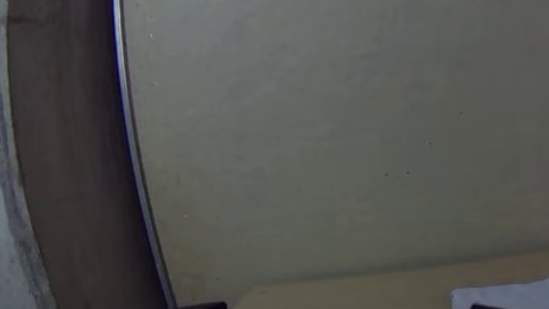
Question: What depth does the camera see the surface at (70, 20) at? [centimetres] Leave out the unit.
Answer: 60.6

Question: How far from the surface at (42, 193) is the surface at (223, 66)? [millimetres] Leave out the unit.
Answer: 325

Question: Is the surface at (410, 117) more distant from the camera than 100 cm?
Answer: no

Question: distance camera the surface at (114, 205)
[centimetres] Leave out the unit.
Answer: 65.4

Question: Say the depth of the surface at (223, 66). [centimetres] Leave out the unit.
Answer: 61.2

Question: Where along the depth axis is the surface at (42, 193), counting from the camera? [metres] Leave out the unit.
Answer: 0.523

